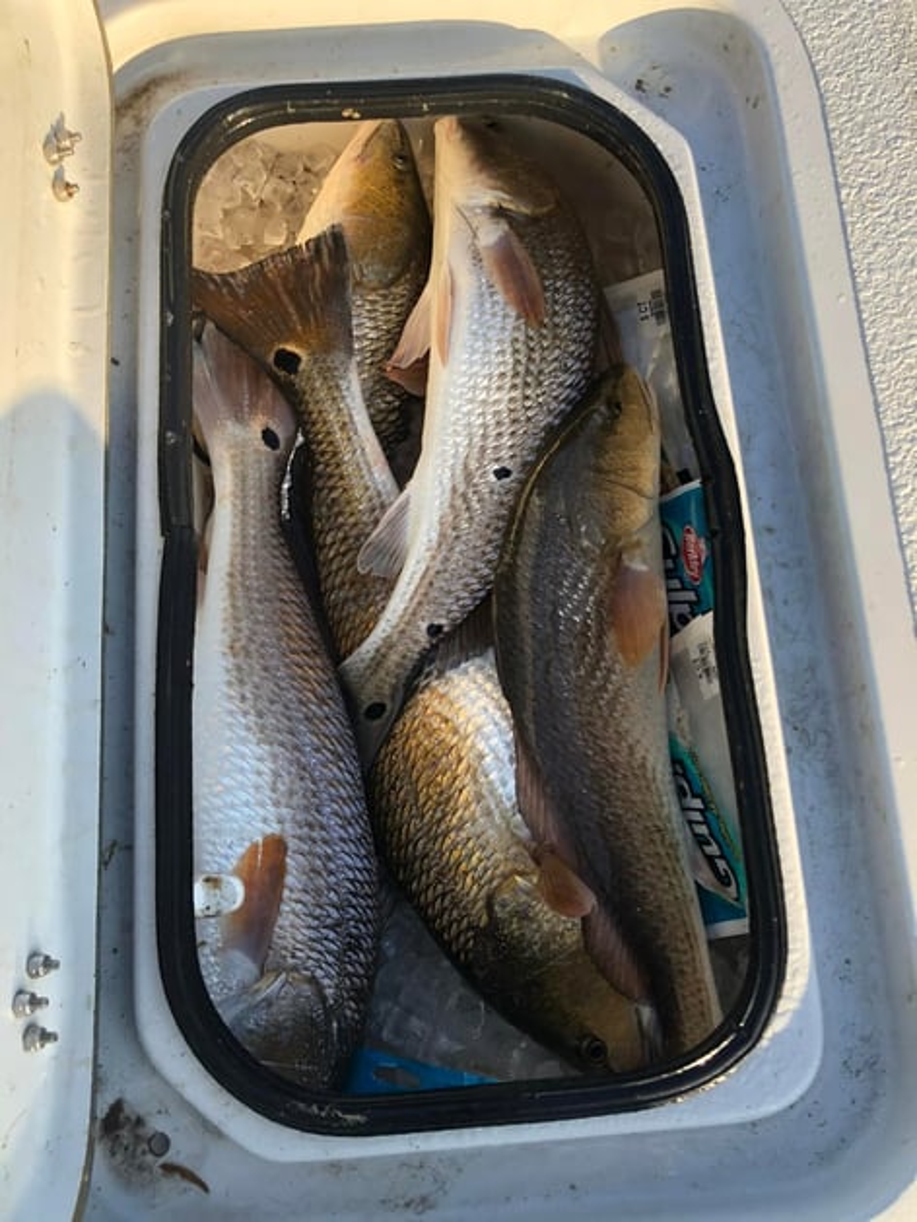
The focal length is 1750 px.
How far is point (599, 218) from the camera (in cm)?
128.5
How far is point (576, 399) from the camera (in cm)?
120.1
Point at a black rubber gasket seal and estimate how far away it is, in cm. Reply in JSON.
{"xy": [179, 626], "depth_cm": 105.0}
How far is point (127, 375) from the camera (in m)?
1.101
